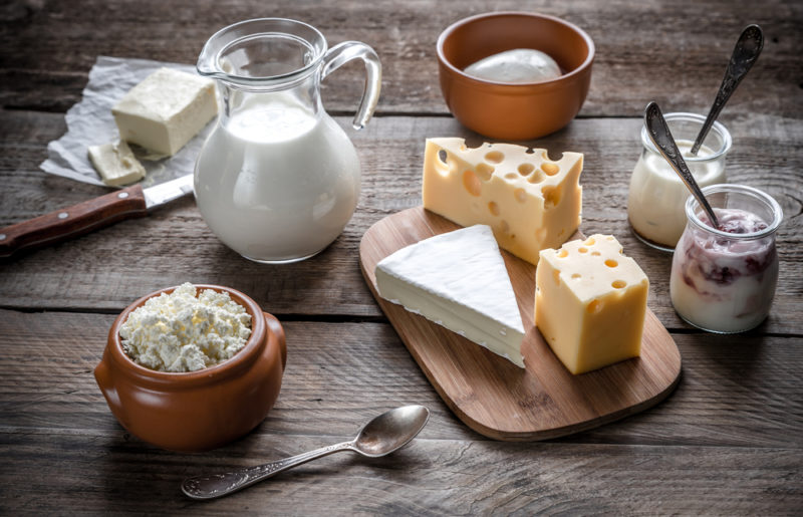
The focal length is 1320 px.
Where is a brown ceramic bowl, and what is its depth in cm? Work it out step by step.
Location: (197, 392)
Edges: (108, 406), (283, 367)
Size in the image = √((283 − 108)² + (406 − 367)²) = 179 px
Real size ≈ 10.4 cm
Distance = focal length × real size / size in the image = 1320 × 10.4 / 179 = 76.7 cm
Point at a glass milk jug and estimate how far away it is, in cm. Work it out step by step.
Location: (279, 141)
Edges: (275, 263), (281, 20)
Size in the image = √((281 − 275)² + (263 − 20)²) = 243 px
Real size ≈ 16.4 cm
Distance = focal length × real size / size in the image = 1320 × 16.4 / 243 = 89.1 cm
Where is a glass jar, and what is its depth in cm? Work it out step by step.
Location: (727, 260)
Edges: (711, 331), (743, 185)
Size in the image = √((743 − 711)² + (331 − 185)²) = 149 px
Real size ≈ 9.7 cm
Distance = focal length × real size / size in the image = 1320 × 9.7 / 149 = 85.9 cm
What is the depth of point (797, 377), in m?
0.841
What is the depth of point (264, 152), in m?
0.875
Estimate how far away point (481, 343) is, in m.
0.863
